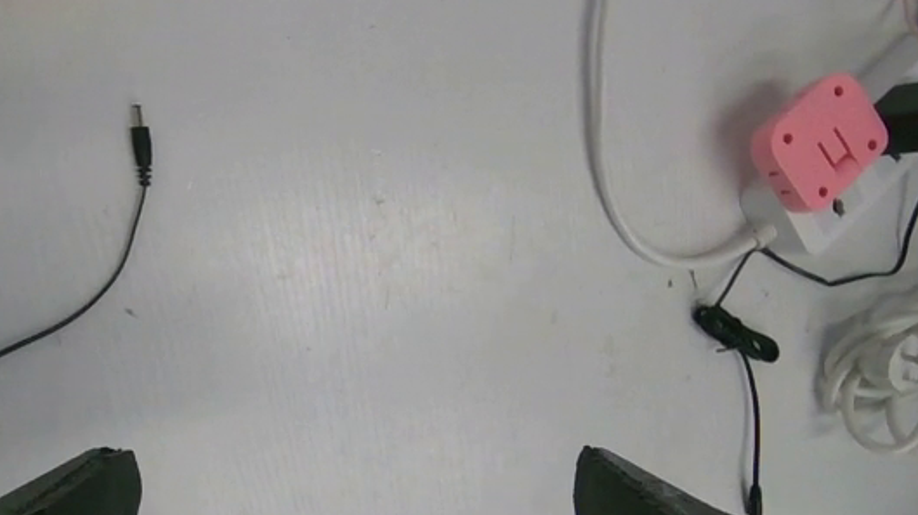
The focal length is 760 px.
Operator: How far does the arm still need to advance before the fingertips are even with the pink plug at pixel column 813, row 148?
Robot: 27 centimeters.
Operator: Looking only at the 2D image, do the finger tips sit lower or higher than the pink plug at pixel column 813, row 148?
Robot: Lower.
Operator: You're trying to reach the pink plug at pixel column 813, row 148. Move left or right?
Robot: Right.
